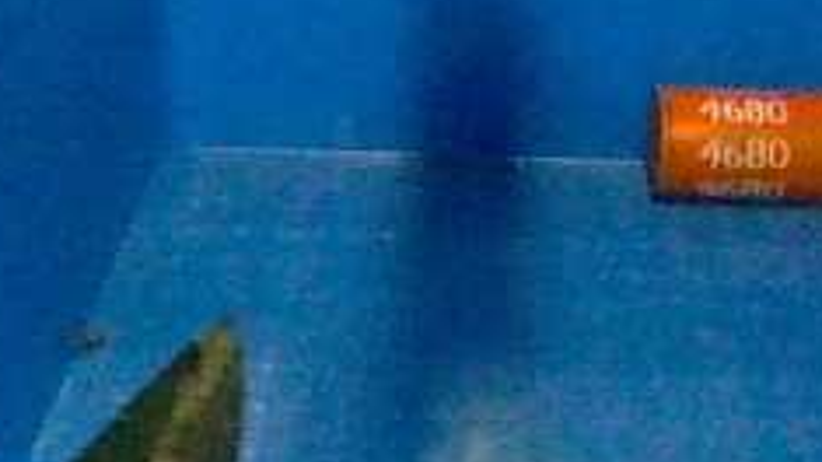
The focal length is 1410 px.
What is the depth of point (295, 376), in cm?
46.5
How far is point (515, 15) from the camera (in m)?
0.579
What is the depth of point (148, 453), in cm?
8.5
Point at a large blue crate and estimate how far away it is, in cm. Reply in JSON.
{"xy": [141, 54], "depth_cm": 54.6}
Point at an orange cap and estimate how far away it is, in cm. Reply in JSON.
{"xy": [725, 148], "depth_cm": 55.3}
